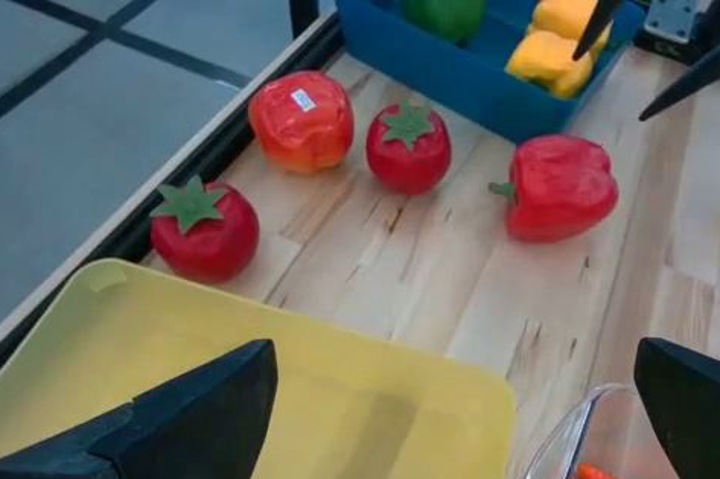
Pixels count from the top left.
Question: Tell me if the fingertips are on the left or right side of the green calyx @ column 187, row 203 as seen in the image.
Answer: right

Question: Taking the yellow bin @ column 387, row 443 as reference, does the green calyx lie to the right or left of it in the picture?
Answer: left

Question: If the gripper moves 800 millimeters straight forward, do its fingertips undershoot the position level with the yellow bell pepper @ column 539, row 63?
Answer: no

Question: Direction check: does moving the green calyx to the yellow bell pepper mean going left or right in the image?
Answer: right

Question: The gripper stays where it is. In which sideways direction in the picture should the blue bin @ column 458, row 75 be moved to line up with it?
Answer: left

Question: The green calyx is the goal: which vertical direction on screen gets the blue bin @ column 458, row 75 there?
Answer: down

